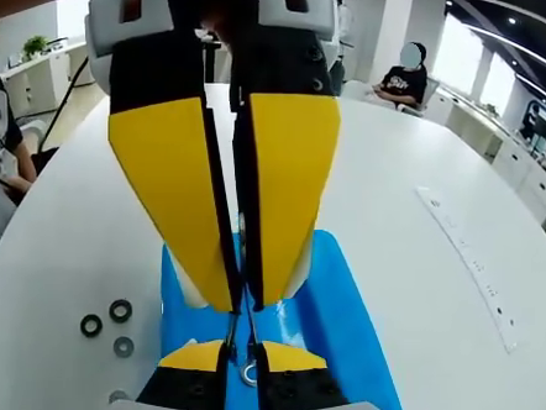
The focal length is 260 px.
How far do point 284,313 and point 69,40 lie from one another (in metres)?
4.989

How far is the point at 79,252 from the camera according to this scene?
190mm

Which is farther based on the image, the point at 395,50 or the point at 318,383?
the point at 395,50

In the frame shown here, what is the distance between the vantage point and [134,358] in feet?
0.451

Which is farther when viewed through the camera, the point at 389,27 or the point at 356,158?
the point at 389,27

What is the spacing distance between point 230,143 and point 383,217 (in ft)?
0.784

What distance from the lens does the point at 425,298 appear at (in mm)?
224

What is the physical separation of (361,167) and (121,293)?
0.367m

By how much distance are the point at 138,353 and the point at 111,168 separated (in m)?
0.246

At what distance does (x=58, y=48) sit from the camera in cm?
237.7

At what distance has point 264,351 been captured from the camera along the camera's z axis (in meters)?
0.088

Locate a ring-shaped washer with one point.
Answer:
(251, 373)

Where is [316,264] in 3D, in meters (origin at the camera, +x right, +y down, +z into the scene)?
(0.034, 0.046, 0.196)

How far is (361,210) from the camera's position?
0.312 meters

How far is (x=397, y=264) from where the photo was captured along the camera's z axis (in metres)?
0.252

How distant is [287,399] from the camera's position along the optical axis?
62mm

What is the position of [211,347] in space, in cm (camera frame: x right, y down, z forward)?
(-2.2, 5.4, 8.6)

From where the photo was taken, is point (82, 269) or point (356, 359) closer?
point (356, 359)
